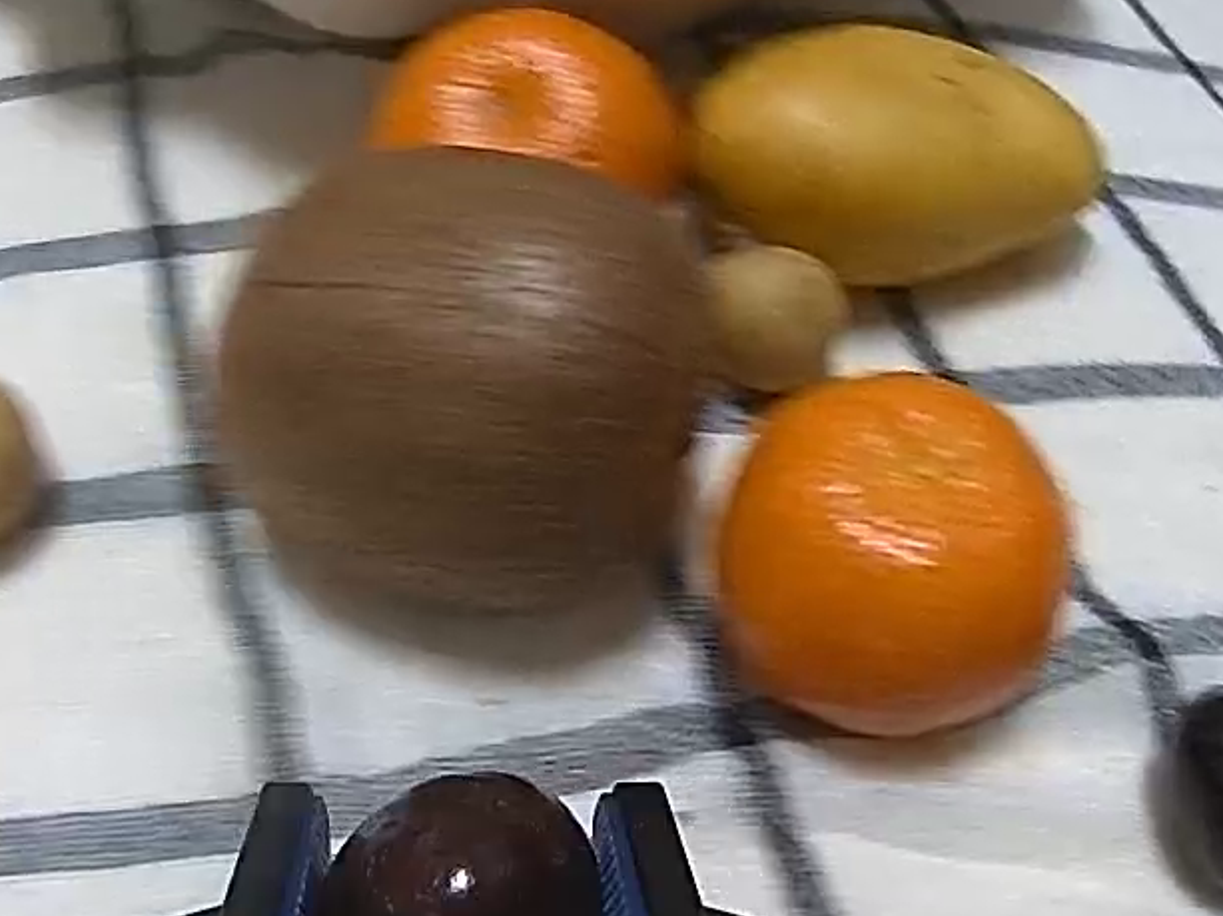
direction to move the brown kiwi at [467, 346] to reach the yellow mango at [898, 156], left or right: right
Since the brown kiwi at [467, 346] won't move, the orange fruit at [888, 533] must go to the left in the image to meet it.
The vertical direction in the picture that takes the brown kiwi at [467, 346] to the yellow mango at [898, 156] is up.
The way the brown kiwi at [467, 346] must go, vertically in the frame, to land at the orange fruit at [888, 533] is down.
